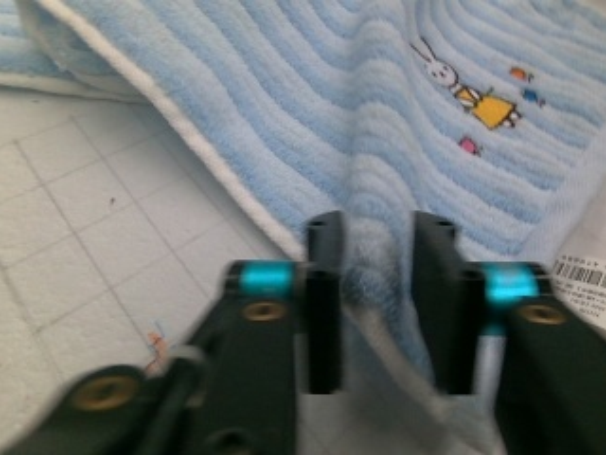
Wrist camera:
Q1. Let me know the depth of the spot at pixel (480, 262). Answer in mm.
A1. 79mm, roughly.

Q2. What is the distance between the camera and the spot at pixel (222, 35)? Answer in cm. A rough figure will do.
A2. Somewhere near 15cm.

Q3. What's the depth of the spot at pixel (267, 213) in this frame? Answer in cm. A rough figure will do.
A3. Looks like 12cm.

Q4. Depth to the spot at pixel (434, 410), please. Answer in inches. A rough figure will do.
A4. The camera is 4in from the spot at pixel (434, 410).

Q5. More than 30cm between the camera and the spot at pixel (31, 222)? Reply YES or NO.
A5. NO.

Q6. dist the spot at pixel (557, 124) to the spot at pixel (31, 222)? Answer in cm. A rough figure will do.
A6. I'd say 21cm.

